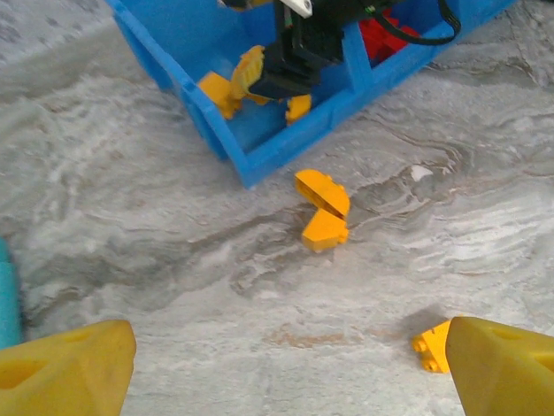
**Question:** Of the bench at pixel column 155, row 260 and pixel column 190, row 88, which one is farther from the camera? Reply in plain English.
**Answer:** From the camera's viewpoint, the farther of pixel column 190, row 88 and the bench at pixel column 155, row 260 is the bench at pixel column 155, row 260.

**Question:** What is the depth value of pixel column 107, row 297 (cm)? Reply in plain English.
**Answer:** The depth of pixel column 107, row 297 is 34.0 centimetres.

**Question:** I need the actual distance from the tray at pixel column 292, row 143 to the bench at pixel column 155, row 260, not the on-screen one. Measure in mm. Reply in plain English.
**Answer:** The 3D distance between the tray at pixel column 292, row 143 and the bench at pixel column 155, row 260 comes to 180 millimetres.

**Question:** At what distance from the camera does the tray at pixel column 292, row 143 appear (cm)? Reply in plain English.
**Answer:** The estimated depth of the tray at pixel column 292, row 143 from the camera is 33.8 centimetres.

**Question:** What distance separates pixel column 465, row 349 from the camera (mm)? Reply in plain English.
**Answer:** Along the camera's viewing axis, pixel column 465, row 349 is 83 millimetres out.

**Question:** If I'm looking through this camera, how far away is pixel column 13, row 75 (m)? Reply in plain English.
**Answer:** Pixel column 13, row 75 has a depth from the camera of 0.479 metres.

